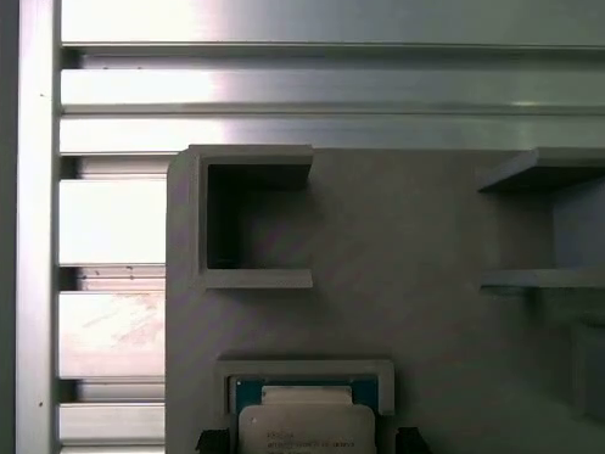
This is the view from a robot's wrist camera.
From the viewpoint of this shot, is the spot at (402,453) under 300 mm away? Return a boolean.
true
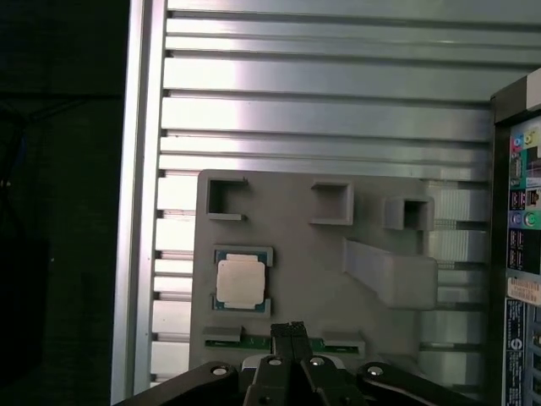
From the viewpoint of this shot, is the spot at (104,68) under 2600 mm away? Return a boolean.
true
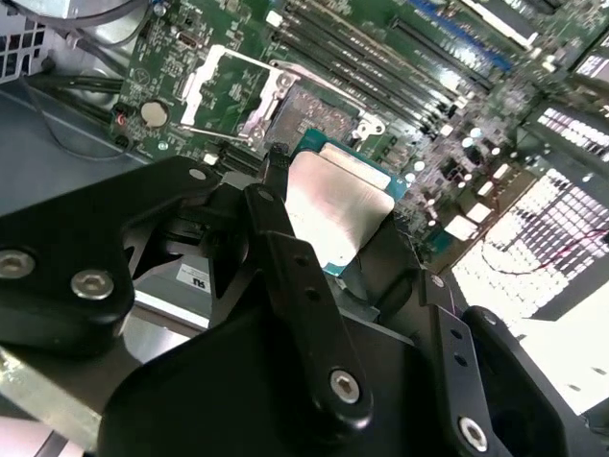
From the viewpoint of this shot, is the spot at (304,39) under 500 mm away? Return a boolean.
true
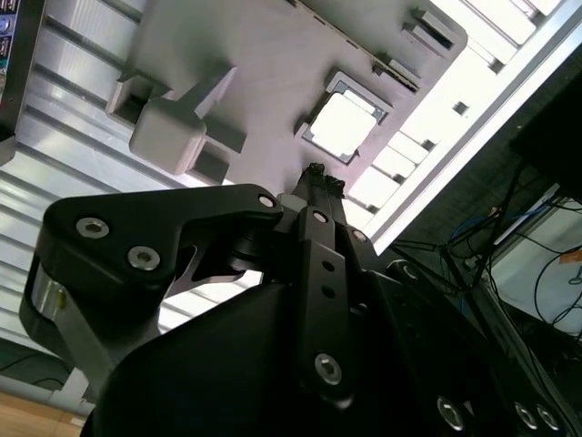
From the viewpoint of this shot, is the spot at (575,273) under 500 mm away? Return a boolean.
false
